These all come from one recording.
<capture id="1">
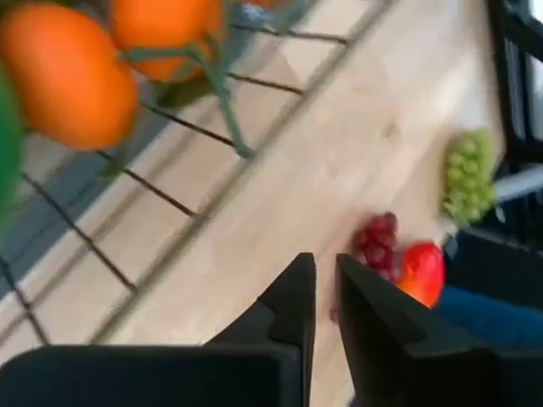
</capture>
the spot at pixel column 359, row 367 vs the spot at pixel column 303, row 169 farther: the spot at pixel column 303, row 169
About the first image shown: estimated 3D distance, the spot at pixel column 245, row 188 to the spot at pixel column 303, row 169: 6.1cm
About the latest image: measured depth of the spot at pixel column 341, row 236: 36.9cm
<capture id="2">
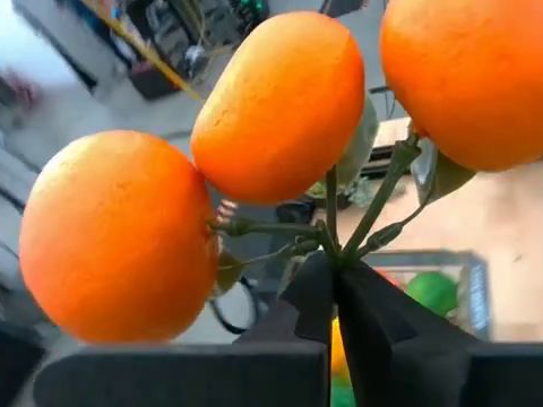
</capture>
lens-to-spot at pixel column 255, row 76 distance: 8.9cm
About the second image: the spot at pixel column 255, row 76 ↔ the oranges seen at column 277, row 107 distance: 1.1cm
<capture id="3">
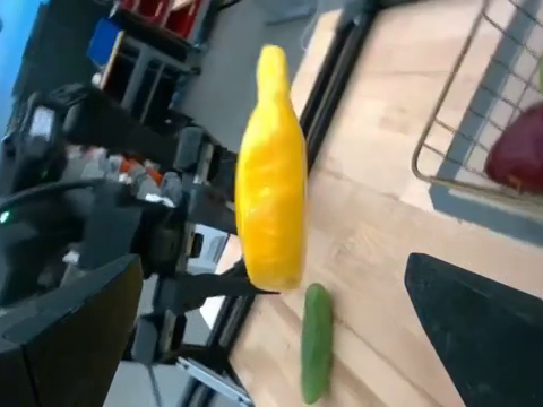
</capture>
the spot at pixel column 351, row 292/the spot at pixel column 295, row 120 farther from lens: the spot at pixel column 351, row 292
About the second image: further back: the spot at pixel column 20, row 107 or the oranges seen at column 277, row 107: the spot at pixel column 20, row 107
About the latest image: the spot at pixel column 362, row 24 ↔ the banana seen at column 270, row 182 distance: 61.3cm
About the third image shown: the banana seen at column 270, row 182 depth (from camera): 15.9cm
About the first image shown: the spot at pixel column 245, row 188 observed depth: 27.9cm
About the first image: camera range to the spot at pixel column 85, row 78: 11.1cm
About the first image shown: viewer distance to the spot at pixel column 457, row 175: 45.0cm
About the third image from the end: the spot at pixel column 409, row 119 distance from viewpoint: 38.8cm
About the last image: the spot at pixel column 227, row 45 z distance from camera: 372.9cm
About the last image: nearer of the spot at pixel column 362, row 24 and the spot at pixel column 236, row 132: the spot at pixel column 362, row 24
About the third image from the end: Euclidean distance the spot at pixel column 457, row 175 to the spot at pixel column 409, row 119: 12.0cm
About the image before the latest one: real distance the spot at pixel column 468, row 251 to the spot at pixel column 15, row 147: 420.1cm
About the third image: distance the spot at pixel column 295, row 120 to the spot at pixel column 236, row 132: 283.8cm
